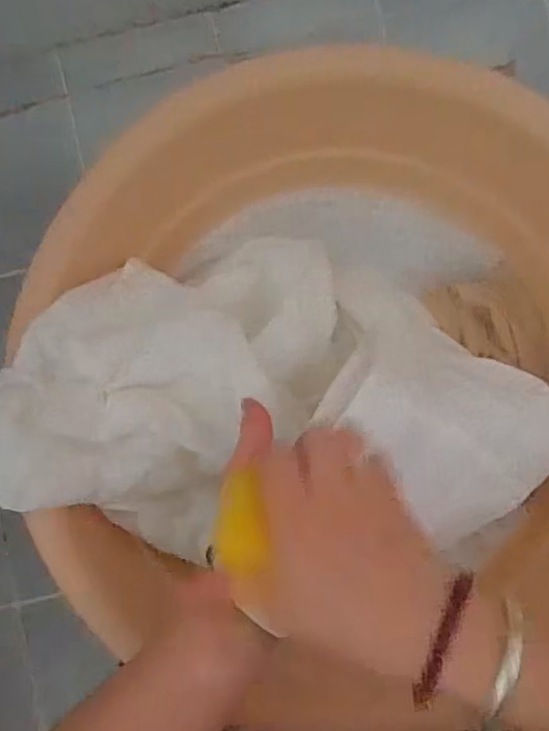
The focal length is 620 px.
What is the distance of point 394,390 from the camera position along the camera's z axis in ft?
1.27

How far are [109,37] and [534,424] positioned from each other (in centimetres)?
51.1

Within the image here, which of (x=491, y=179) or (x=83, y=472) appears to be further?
(x=491, y=179)

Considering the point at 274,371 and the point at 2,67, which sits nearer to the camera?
the point at 274,371

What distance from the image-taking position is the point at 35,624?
0.57 meters

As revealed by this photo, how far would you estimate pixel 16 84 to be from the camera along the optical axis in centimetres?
59.9

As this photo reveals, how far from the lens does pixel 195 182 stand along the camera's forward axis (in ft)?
1.55

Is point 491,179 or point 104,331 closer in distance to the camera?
point 104,331

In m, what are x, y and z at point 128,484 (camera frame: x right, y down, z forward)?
(-0.099, 0.082, 0.413)

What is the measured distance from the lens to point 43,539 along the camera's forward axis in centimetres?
40.3

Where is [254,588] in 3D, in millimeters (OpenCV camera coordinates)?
(-10, 110, 293)

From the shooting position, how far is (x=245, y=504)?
0.30 m

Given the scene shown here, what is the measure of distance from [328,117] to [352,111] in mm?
19

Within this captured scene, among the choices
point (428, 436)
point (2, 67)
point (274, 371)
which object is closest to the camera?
point (428, 436)

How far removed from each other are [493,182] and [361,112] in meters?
0.11

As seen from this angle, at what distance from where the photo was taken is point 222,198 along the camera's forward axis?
0.49 meters

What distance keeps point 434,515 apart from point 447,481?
0.080ft

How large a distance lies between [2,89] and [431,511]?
0.53 m

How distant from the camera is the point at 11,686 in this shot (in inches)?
21.59

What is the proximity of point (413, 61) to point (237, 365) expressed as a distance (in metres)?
0.24

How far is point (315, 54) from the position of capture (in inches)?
17.89

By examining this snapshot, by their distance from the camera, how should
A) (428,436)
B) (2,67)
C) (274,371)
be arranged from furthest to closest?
(2,67) > (274,371) > (428,436)

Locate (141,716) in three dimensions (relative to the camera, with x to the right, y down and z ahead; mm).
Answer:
(-65, 170, 282)
